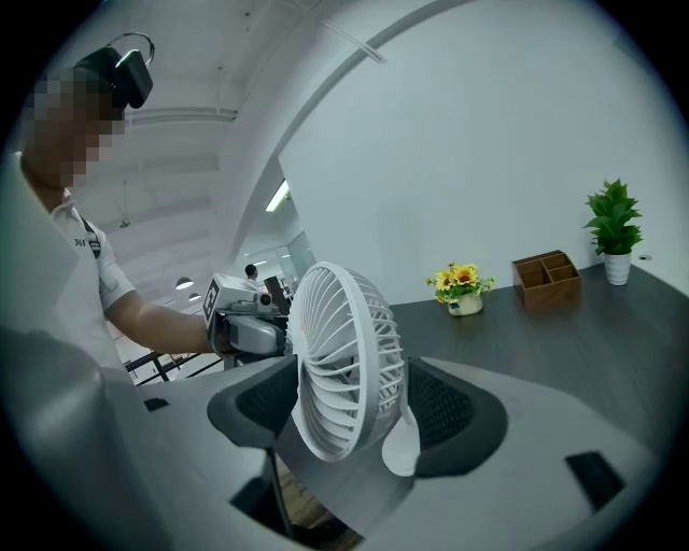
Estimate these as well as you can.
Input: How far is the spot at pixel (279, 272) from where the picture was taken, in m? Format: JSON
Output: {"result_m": 4.64}
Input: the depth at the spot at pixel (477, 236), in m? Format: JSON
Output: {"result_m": 0.53}
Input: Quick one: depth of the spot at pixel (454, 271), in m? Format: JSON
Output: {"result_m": 0.50}
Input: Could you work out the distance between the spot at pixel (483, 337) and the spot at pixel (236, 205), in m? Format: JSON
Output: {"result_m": 2.65}
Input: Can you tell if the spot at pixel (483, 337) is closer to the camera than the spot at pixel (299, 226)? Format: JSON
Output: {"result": true}
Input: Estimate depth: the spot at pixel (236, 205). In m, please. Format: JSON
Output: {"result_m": 1.81}
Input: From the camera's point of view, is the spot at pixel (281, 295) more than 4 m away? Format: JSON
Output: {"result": false}
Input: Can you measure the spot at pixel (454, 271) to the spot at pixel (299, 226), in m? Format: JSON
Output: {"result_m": 4.08}
